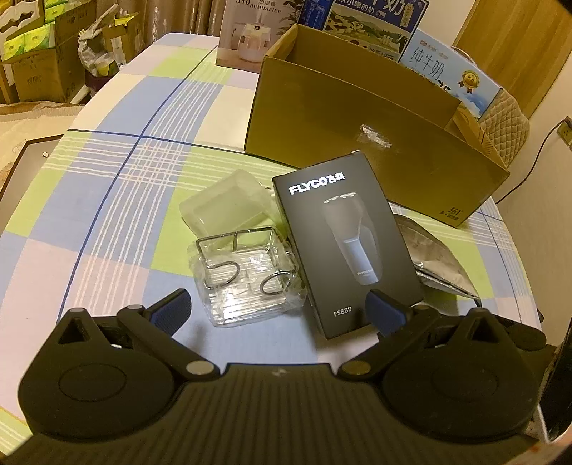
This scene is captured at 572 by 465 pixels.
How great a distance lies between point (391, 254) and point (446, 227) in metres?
0.236

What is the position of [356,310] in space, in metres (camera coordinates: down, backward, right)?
(0.057, -0.169, 0.052)

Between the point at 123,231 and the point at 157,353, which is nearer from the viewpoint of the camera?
the point at 157,353

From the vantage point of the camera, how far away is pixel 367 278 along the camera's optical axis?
0.175 meters

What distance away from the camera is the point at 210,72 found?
1.393 ft

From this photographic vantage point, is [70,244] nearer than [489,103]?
Yes

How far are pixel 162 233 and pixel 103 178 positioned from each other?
10.5 centimetres

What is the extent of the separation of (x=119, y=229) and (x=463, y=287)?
0.341 meters

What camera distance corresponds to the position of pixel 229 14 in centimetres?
35.8

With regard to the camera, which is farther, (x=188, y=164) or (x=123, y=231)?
(x=188, y=164)

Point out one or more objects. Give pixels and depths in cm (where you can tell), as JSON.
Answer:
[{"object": "wire rack", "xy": [246, 277]}, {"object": "humidifier box", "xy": [250, 32], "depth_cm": 38.7}, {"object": "frosted plastic case", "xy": [225, 207], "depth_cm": 24.8}, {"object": "cardboard box", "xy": [357, 136], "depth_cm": 26.7}, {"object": "black FLYCO shaver box", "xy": [345, 243], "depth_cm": 18.3}]

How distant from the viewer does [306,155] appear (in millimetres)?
303

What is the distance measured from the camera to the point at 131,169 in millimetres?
262

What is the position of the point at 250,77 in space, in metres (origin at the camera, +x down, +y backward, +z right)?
(-0.277, -0.442, -0.052)

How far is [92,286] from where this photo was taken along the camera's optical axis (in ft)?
0.594

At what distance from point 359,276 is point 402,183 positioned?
184mm

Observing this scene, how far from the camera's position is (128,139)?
287mm

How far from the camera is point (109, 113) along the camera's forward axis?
0.304m
